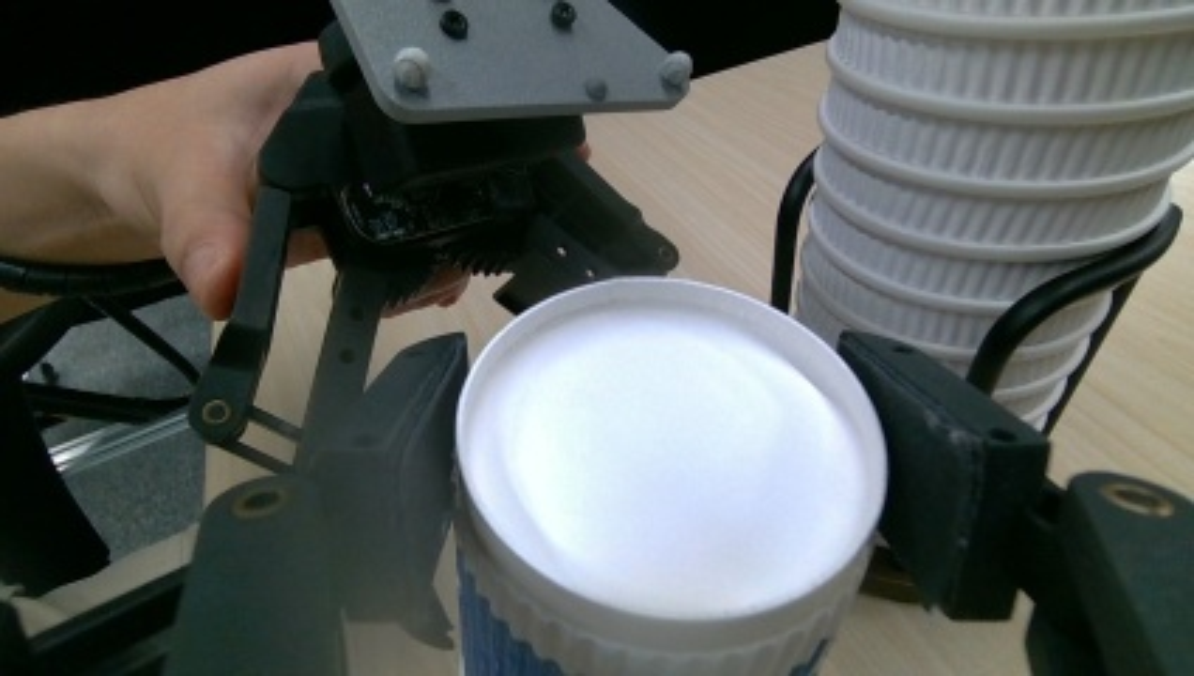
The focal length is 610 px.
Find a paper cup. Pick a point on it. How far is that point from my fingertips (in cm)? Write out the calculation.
Where the fingertips would meet: at (644, 373), depth ≈ 11.2 cm
Paper cup: at (668, 437), depth ≈ 7.5 cm
Ahead = object depth − fingertip depth = 7.5 − 11.2 = -3.7 cm
Right of the fingertips ≈ 0.0 cm
Down from the fingertips ≈ 0.6 cm
Straight-line distance = √(ahead² + right² + down²) = √((-3.7)² + 0.0² + 0.6²) = 3.7 cm
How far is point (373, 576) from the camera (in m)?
0.069
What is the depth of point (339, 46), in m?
0.116
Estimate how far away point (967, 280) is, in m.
0.138
